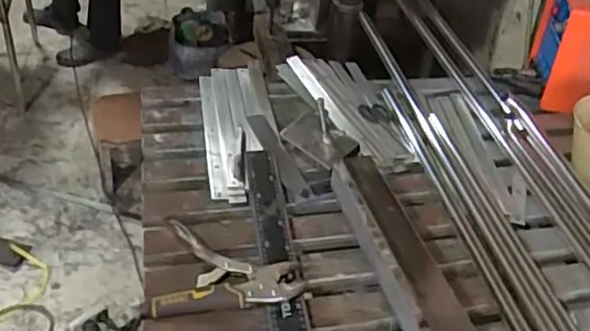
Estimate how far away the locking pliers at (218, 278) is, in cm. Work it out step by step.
Opposite edges: (172, 233), (301, 266)
Physical size parallel to the image plane ≈ 18.1 cm
Size in the image = √((301 - 172)² + (266 - 233)²) = 133 px
Focal length ≈ 640 px
Distance = focal length · physical size / size in the image = 640 · 18.1 / 133 = 87.1 cm
